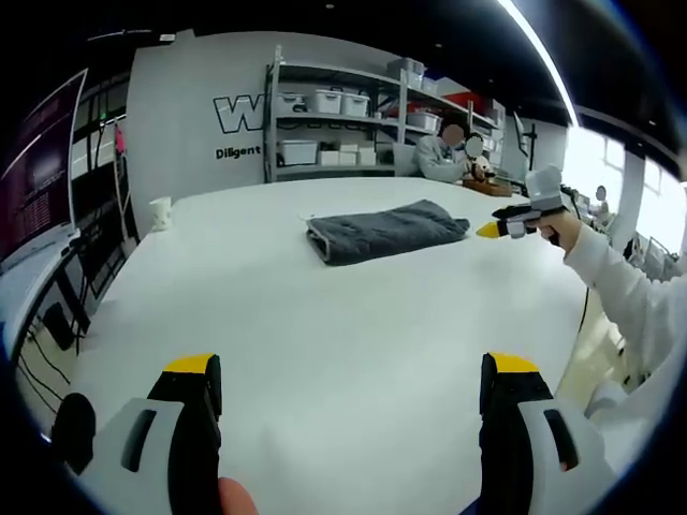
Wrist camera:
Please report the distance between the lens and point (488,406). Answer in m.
about 0.06 m
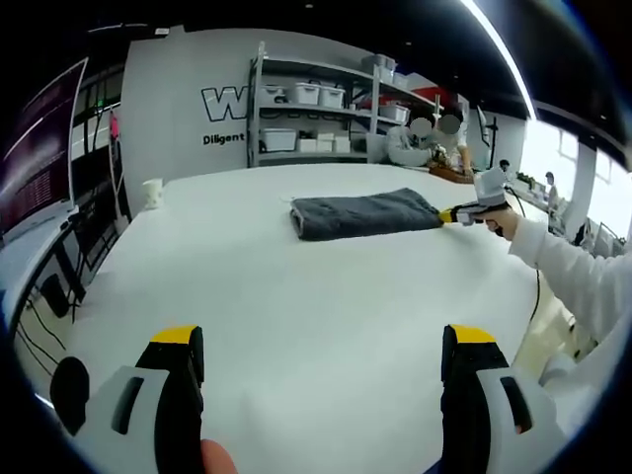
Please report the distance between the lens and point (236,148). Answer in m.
about 2.32 m
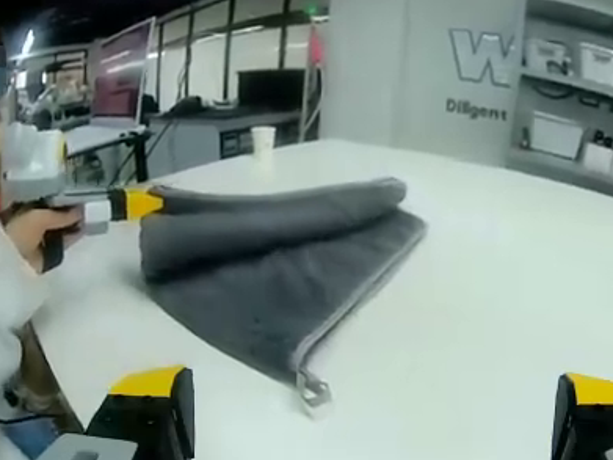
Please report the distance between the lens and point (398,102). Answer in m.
about 2.63 m
